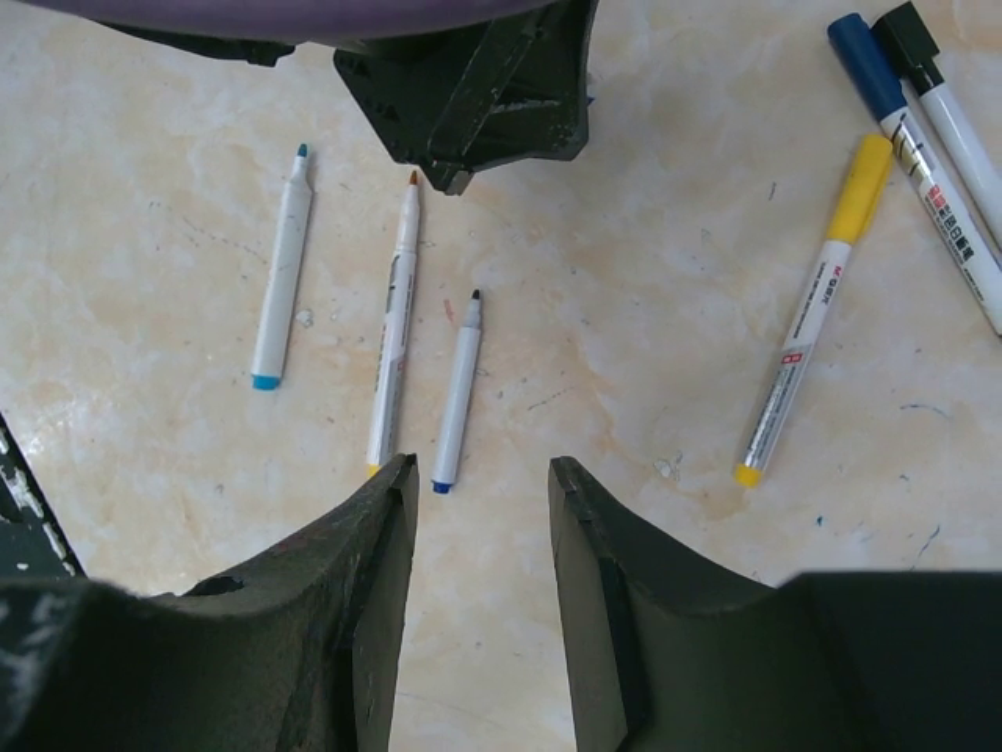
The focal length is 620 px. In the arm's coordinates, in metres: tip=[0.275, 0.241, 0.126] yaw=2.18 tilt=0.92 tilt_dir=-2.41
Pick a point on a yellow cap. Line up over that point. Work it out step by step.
Yellow cap: pixel (871, 165)
Going straight down, the gripper lands at: (529, 438)
Error right in the picture ~ 0.131 m
Error up in the picture ~ 0.105 m
Picture right, in the arm's axes = (cos(yaw), sin(yaw)) = (cos(2.18), sin(2.18)) = (-0.572, 0.820)
Picture up, in the arm's axes = (-sin(yaw), cos(yaw)) = (-0.820, -0.572)
Move = error right * picture right + error up * picture up = 0.131 * (-0.572, 0.820) + 0.105 * (-0.820, -0.572) = (-0.161, 0.047) m
Target = tip + move = (0.275, 0.241) + (-0.161, 0.047) = (0.114, 0.288) m
Length of the move = sqrt((-0.161)**2 + 0.047**2) = 0.168 m
Lined up to begin with (within 0.02 m)? 0.168 >= 0.02, so no
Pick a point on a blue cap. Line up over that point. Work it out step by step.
Blue cap: pixel (850, 38)
Going straight down, the gripper lands at: (529, 438)
Error right in the picture ~ 0.125 m
Error up in the picture ~ 0.154 m
Picture right, in the arm's axes = (cos(yaw), sin(yaw)) = (cos(2.18), sin(2.18)) = (-0.572, 0.820)
Picture up, in the arm's axes = (-sin(yaw), cos(yaw)) = (-0.820, -0.572)
Move = error right * picture right + error up * picture up = 0.125 * (-0.572, 0.820) + 0.154 * (-0.820, -0.572) = (-0.198, 0.014) m
Target = tip + move = (0.275, 0.241) + (-0.198, 0.014) = (0.077, 0.255) m
Length of the move = sqrt((-0.198)**2 + 0.014**2) = 0.198 m
Lined up to begin with (within 0.02 m)? 0.198 >= 0.02, so no
